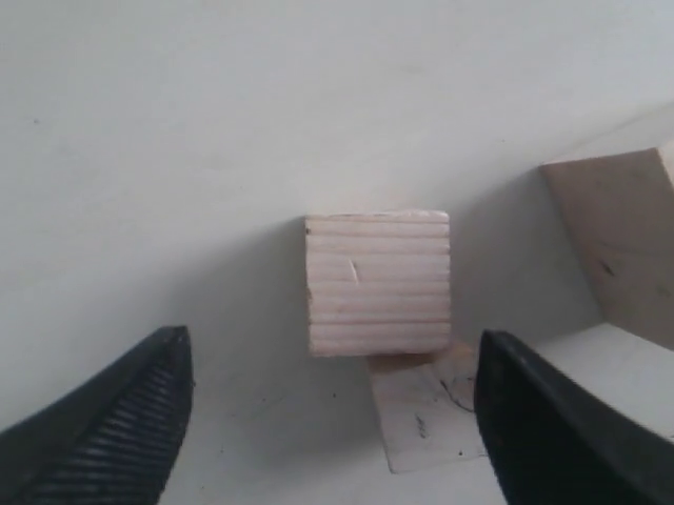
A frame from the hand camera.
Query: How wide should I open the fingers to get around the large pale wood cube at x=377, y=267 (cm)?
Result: The true width of the large pale wood cube at x=377, y=267 is 4.9 cm.
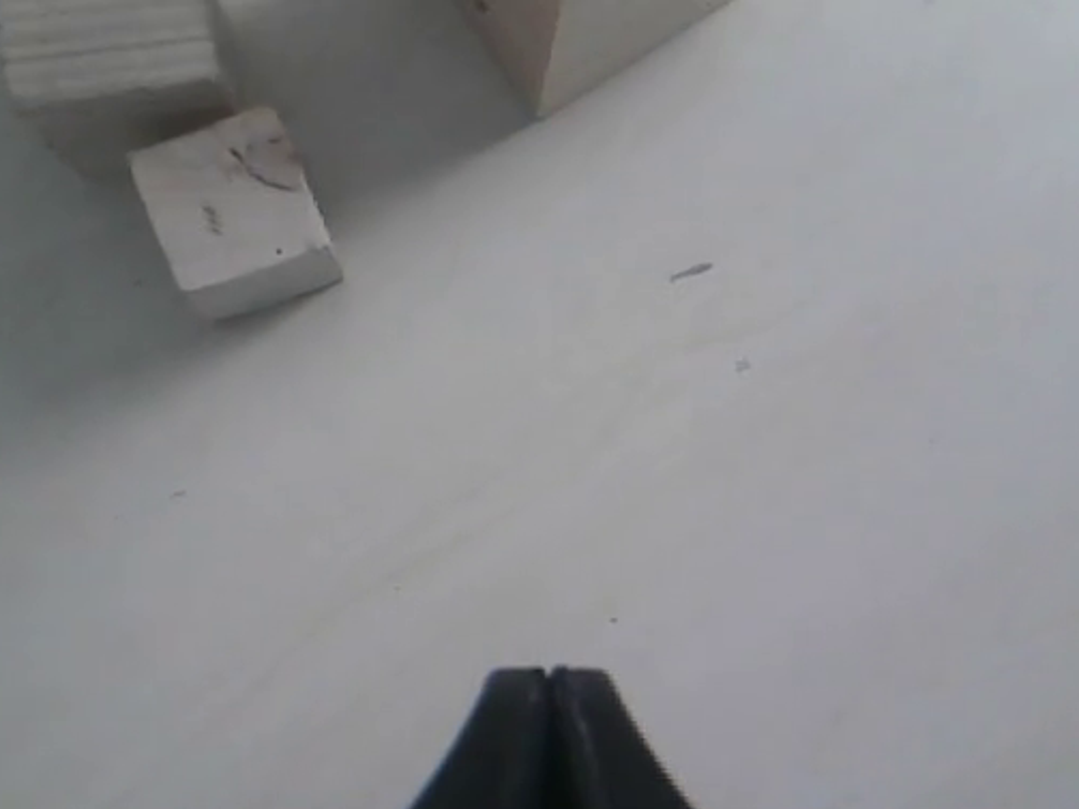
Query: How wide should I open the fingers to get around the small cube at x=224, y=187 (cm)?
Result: The true width of the small cube at x=224, y=187 is 4.0 cm.
